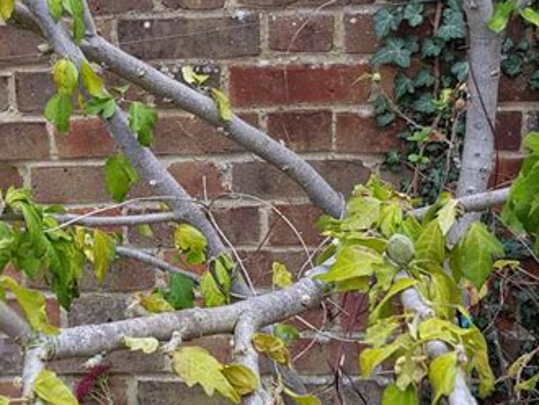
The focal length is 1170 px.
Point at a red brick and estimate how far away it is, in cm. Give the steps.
Pixel: (298, 84)
Endpoints: (231, 84), (368, 84)
Apparent size = 368 - 231 = 137 px
Real size ≈ 21.2 cm
Depth = focal length · real size / apparent size = 1170 · 21.2 / 137 = 181.1 cm
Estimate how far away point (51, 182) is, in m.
1.898
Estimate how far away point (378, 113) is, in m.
1.786
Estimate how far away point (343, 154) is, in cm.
182.7
